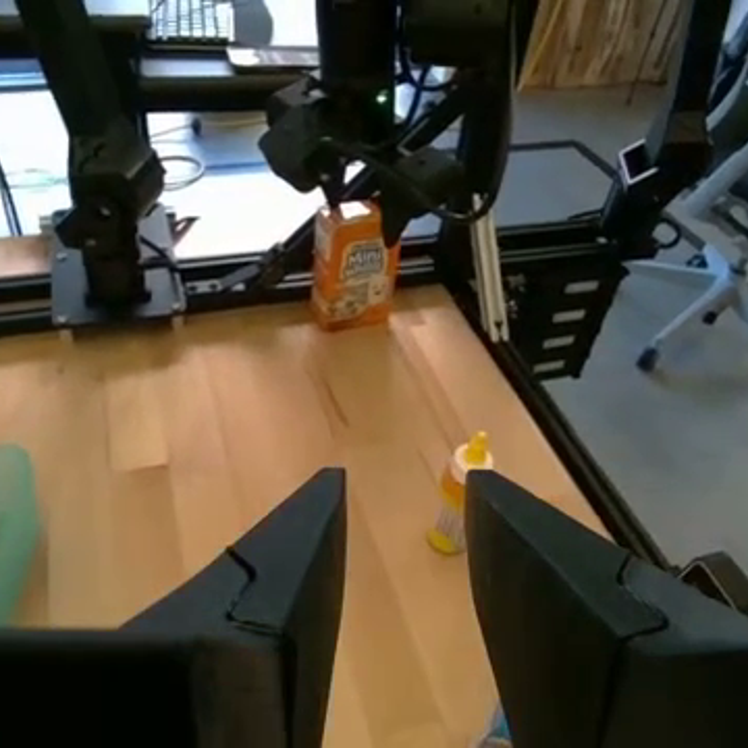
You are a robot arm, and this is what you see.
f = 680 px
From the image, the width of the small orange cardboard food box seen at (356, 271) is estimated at 0.08 meters.
